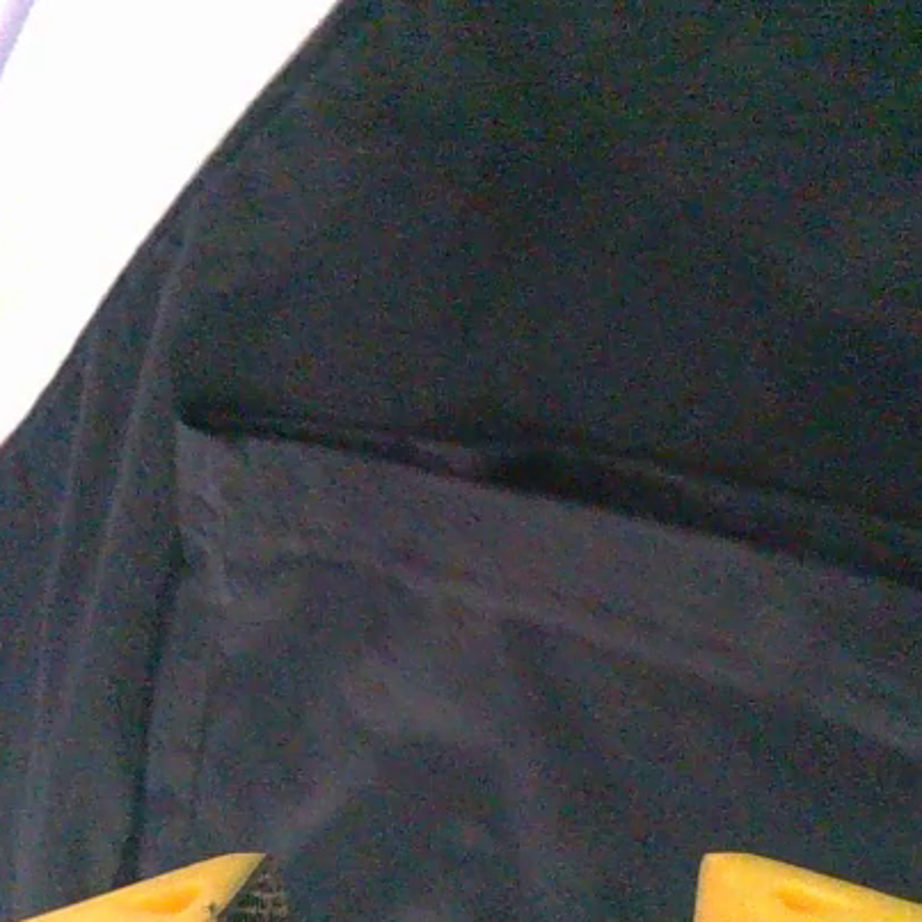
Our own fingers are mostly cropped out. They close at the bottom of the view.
Would moving the gripper 1 in in its pointing direction leave it still before the black cloth at column 632, row 444?

yep

so is the black cloth at column 632, row 444 left of the tool tip or what

nope

